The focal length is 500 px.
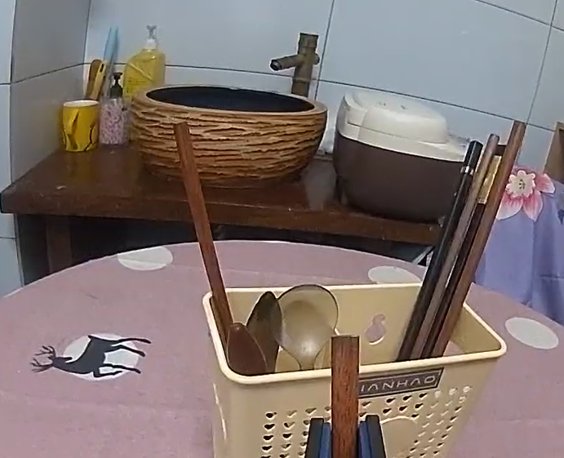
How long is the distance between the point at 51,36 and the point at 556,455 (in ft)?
3.575

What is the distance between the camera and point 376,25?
1162 millimetres

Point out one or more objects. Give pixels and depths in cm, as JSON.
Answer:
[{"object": "rice cooker", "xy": [401, 157], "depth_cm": 77.9}, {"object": "woven basin", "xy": [230, 137], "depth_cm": 81.9}, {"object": "cream basket", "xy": [401, 411], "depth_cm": 22.2}, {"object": "dark wooden counter", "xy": [83, 186], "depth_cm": 83.8}]

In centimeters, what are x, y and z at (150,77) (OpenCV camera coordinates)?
(-31.0, -35.7, 111.1)

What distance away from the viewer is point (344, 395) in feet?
0.345

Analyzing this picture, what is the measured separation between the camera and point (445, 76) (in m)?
1.215

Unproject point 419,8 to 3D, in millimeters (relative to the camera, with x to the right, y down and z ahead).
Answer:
(324, -566, 1146)

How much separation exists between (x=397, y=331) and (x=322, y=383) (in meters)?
0.101

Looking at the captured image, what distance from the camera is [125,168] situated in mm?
952

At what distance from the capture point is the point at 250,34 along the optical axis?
1.156 m

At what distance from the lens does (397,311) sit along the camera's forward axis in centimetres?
28.2

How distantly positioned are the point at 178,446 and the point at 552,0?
1.383m

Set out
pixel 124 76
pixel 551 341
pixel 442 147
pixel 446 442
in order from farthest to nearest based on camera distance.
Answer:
pixel 124 76
pixel 442 147
pixel 551 341
pixel 446 442

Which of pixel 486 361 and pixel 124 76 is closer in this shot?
pixel 486 361

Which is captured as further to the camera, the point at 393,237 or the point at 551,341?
the point at 393,237

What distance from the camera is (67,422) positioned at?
0.341 meters

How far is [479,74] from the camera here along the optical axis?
121.6 cm

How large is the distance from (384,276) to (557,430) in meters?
0.308
